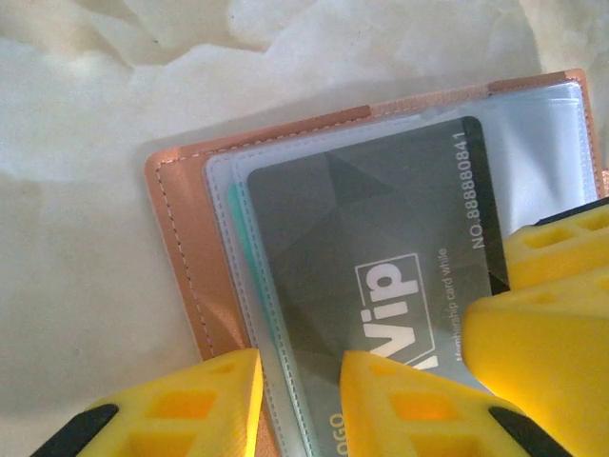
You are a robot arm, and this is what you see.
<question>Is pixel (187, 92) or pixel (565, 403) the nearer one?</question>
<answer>Pixel (565, 403).</answer>
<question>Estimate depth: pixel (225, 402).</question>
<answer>~6.5 cm.</answer>
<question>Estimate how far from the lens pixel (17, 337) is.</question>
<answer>~7.8 cm.</answer>
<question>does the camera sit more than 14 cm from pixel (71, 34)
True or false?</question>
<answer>False.</answer>
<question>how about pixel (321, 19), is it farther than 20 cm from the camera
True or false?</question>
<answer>False.</answer>
